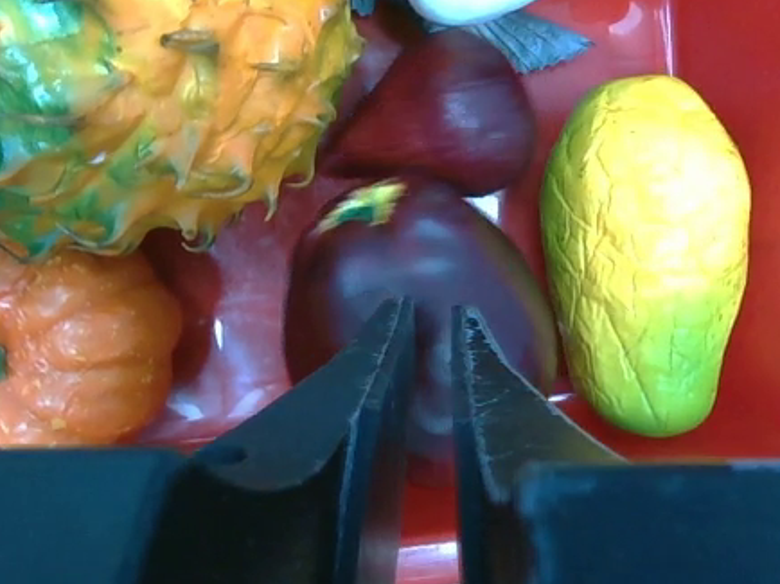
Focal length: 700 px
The fingertips would come level with the spiky orange-green fruit at <117, 20> after a forward move of 29 mm.
The fingertips would come level with the dark purple fruit at <405, 263> after a forward move of 12 mm.
The fingertips would come level with the small pumpkin at <9, 344> after a forward move of 10 mm.
The fingertips would come level with the yellow-green mango at <646, 245> after a forward move of 39 mm.
The fingertips would come level with the red tray at <764, 38> after a forward move of 95 mm.
To be in line with the dark purple fruit at <405, 263>, the fingertips should slide 6 mm to the left.
Relative to the jaws, the side-to-side position of the yellow-green mango at <646, 245> is 57 mm to the right.
The small pumpkin at <9, 344> lies to the gripper's left.
